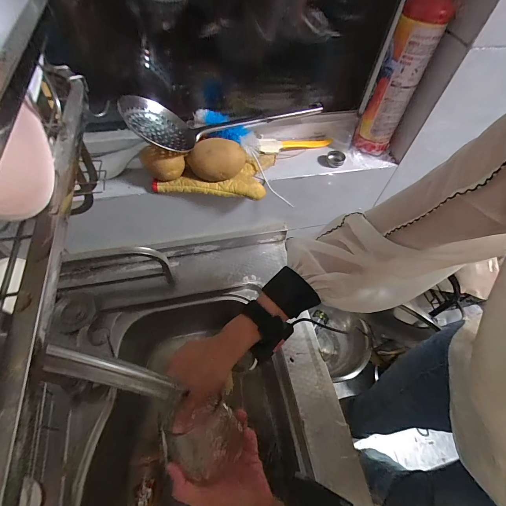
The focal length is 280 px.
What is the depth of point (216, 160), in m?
0.493
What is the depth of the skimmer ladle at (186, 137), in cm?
53.2
